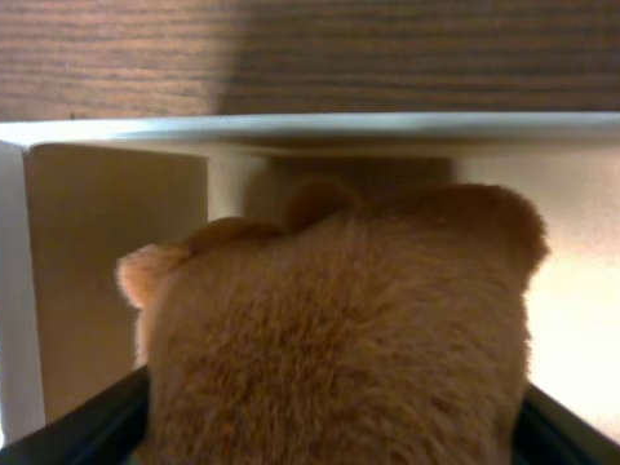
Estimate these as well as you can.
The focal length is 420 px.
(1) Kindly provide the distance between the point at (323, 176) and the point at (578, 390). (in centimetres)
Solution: roughly 13.4 cm
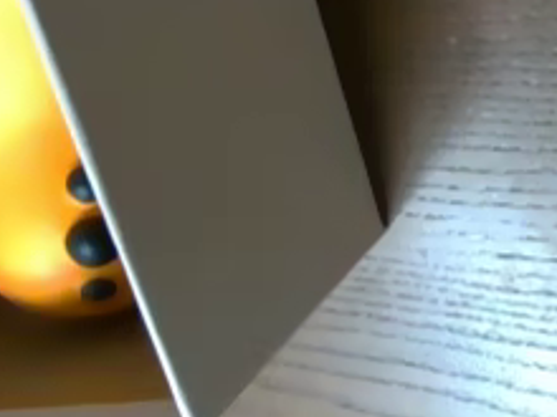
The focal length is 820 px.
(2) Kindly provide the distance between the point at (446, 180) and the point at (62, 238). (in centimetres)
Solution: roughly 10.3 cm
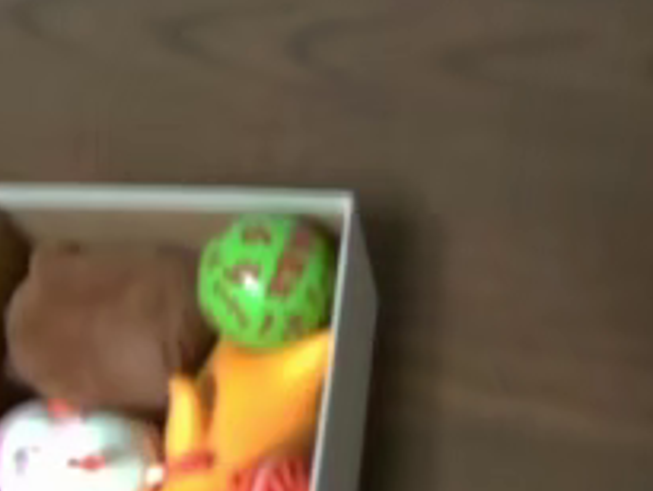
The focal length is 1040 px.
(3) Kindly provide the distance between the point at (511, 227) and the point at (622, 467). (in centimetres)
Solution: roughly 15.2 cm
